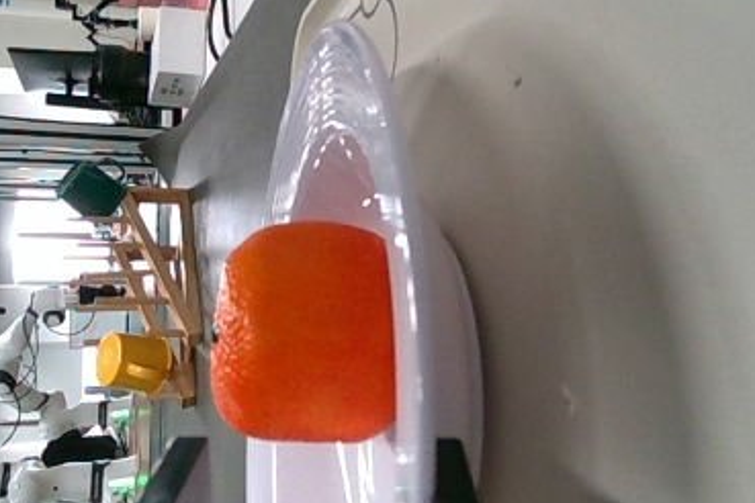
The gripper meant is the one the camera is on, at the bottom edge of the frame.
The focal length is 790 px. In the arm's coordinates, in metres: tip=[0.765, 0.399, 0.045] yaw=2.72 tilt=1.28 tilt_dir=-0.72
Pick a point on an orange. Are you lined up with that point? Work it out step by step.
Orange: at (303, 362)
Where the gripper would land if lowered vertically: (521, 482)
Offset right in the picture ~ -0.036 m
Offset up in the picture ~ 0.027 m
Picture right, in the arm's axes = (cos(yaw), sin(yaw)) = (cos(2.72), sin(2.72)) = (-0.912, 0.409)
Picture up, in the arm's axes = (-sin(yaw), cos(yaw)) = (-0.409, -0.912)
Move = offset right * picture right + offset up * picture up = -0.036 * (-0.912, 0.409) + 0.027 * (-0.409, -0.912) = (0.022, -0.039) m
Goal = tip + move = (0.765, 0.399) + (0.022, -0.039) = (0.787, 0.360) m
Length of the move = sqrt(0.022**2 + (-0.039)**2) = 0.045 m
Lined up (within 0.02 m)? 0.045 >= 0.02, so no
